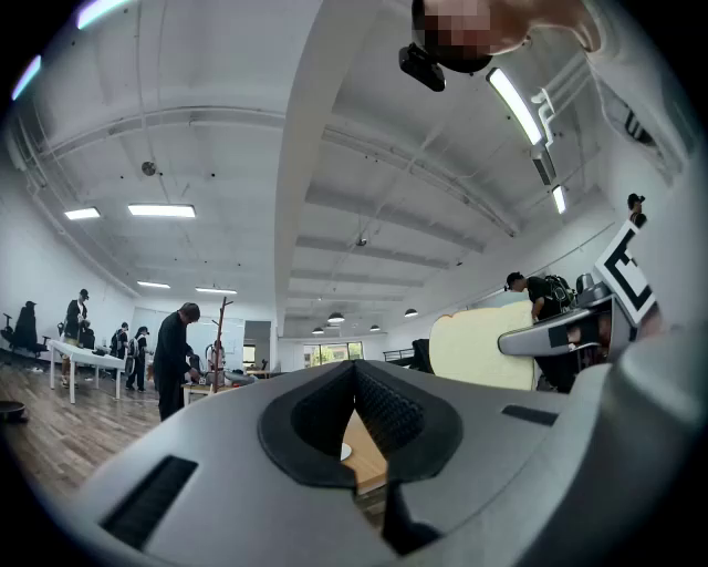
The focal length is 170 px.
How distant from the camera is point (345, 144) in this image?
1.76m

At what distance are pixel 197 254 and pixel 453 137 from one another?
6086 mm

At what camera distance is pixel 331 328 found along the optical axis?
673.3 cm

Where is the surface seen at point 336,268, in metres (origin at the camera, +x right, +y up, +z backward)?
(-0.497, 0.394, -5.169)

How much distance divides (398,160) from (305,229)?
7.855 feet

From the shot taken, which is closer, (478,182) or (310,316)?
(478,182)

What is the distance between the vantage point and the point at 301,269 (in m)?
5.14

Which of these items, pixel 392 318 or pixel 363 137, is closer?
pixel 363 137

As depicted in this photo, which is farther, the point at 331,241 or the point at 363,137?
the point at 331,241

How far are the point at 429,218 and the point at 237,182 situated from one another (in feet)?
12.90

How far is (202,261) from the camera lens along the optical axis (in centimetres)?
393.0

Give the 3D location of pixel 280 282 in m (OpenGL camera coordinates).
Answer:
(-1.060, -0.026, -2.342)

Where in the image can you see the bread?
[487,347]

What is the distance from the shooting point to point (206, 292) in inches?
173.98

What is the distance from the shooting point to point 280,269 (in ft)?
6.55

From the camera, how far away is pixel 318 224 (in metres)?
3.51

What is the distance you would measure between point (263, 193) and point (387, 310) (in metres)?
6.89

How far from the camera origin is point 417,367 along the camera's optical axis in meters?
1.42
